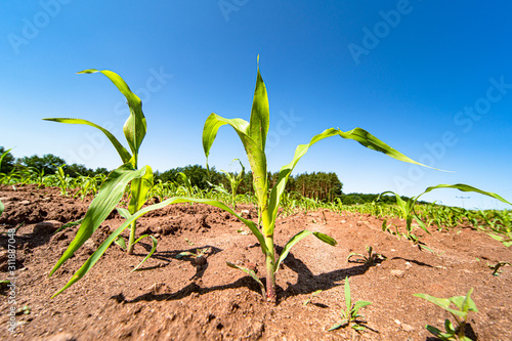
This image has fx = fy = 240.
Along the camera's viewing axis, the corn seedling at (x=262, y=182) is 29.2 centimetres out.
